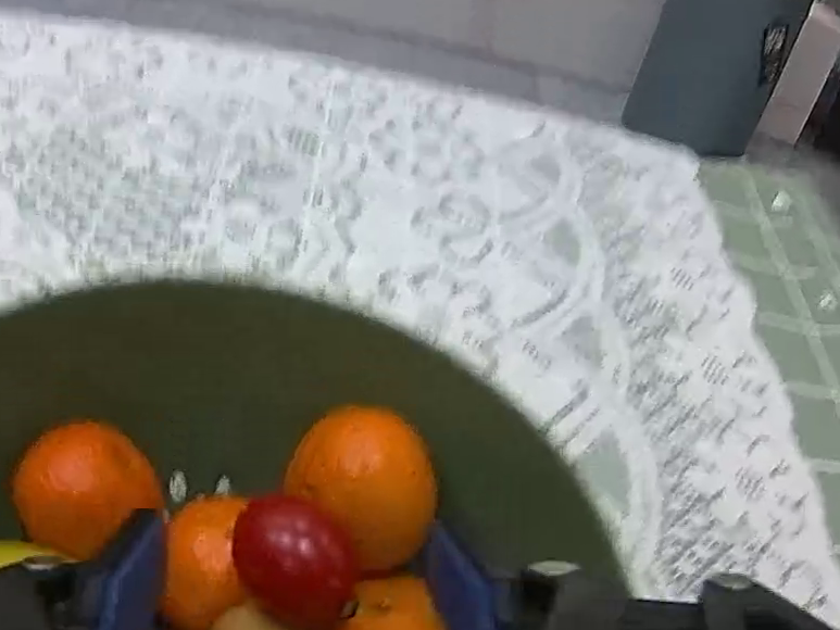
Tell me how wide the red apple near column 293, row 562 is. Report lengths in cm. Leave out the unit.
3
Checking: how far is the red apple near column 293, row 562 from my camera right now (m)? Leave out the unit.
0.19
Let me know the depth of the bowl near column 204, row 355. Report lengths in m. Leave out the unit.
0.23
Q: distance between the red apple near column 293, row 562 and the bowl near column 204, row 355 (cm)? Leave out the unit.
7
